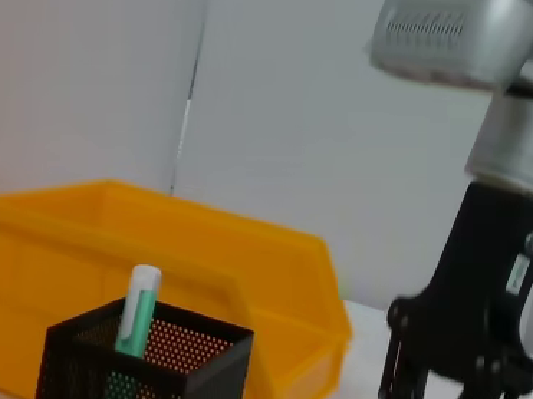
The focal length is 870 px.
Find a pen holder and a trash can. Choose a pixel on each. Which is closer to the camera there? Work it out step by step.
Pen holder: pixel (144, 379), depth ≈ 36.7 cm
Trash can: pixel (165, 236), depth ≈ 64.4 cm
Compare the depths: 36.7 < 64.4
Closer to the camera: pen holder
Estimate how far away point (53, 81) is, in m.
0.725
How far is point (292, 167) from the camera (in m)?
0.957
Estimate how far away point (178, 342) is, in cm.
44.0
